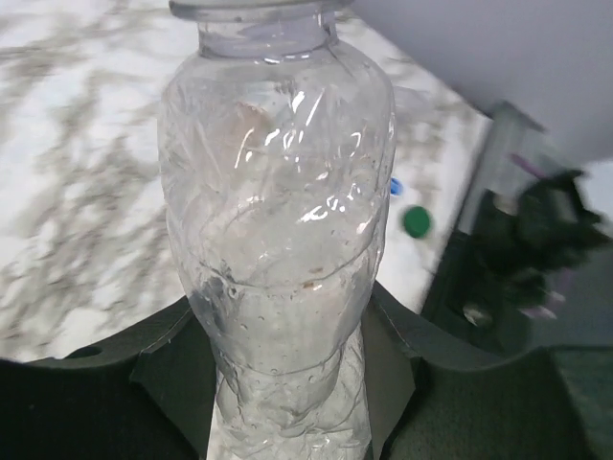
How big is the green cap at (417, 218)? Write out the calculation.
Physical span ~ 4.0 cm
Edge pixels: (417, 206), (417, 238)
Span in pixels = 238 - 206 = 32 px
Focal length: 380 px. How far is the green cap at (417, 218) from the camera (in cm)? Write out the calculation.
Distance = focal length * physical span / span in pixels = 380 * 4.0 / 32 = 47.5 cm
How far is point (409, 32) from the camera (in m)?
0.615
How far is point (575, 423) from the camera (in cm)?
3.4
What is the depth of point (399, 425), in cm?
8.0
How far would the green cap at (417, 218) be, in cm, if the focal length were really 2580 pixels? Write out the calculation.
Distance = focal length * physical span / span in pixels = 2580 * 4.0 / 32 = 322.5 cm
